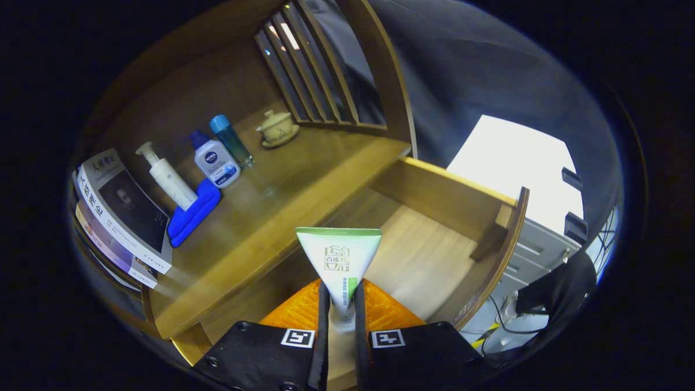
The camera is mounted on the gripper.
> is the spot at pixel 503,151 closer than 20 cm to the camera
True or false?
False.
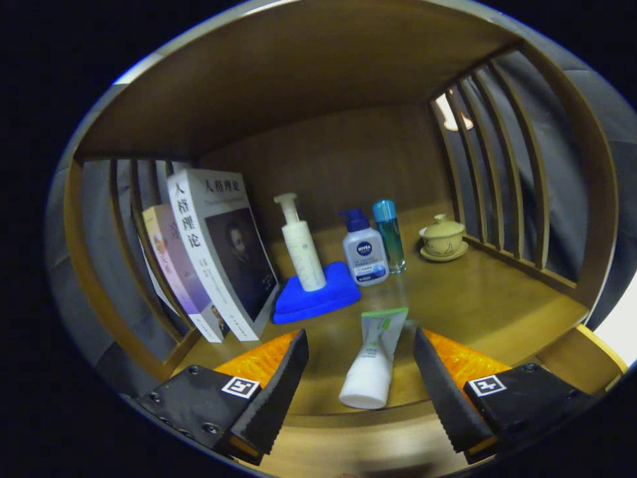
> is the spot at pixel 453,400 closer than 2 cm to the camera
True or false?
False.
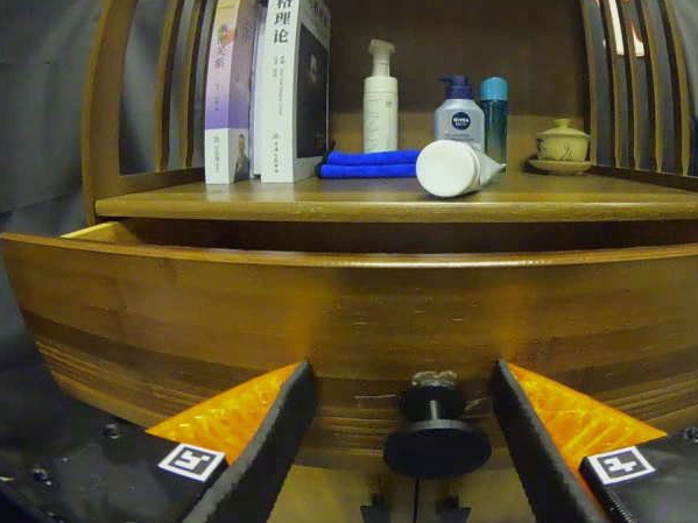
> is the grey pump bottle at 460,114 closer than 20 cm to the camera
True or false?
False.
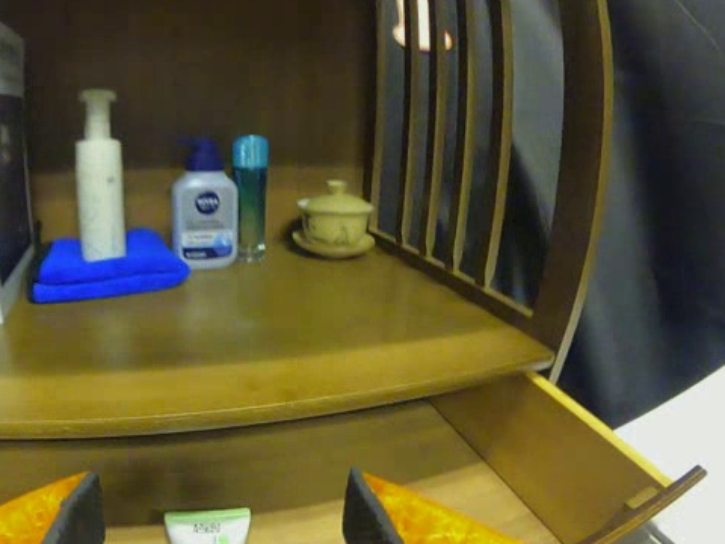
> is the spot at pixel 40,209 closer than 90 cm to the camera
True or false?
True.
